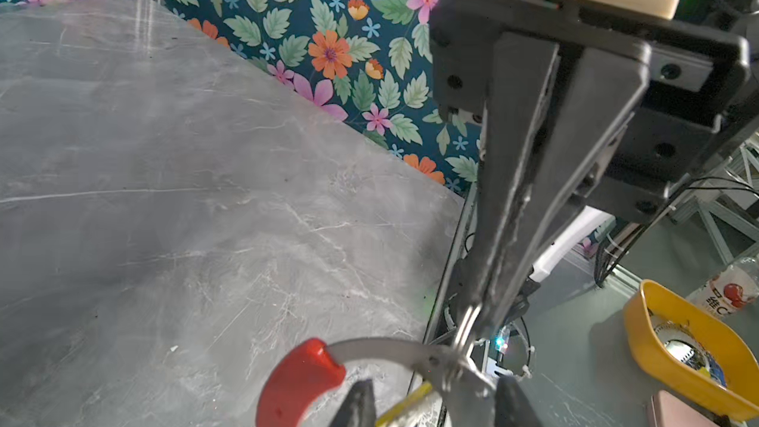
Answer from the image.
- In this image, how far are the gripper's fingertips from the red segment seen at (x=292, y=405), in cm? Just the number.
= 6.3
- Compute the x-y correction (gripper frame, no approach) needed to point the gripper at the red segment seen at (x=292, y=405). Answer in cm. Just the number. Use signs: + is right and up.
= [-4.6, -3.4]
